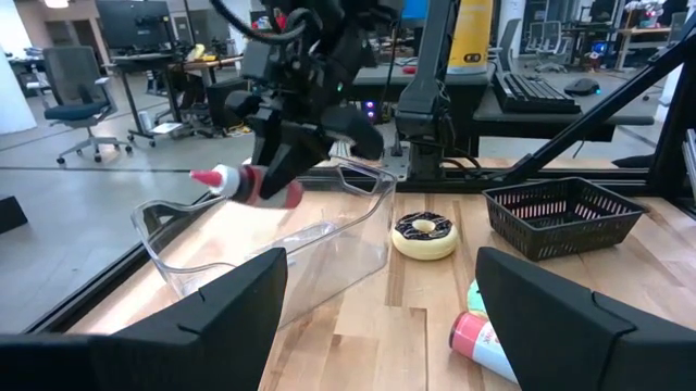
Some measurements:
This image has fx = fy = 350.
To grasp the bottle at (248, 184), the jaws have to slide left.
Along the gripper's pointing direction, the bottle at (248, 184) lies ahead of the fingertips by 217 mm.
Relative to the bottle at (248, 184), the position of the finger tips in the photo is lower.
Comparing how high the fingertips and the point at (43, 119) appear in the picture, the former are lower.
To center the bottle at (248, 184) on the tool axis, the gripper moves 107 mm left and 44 mm down.
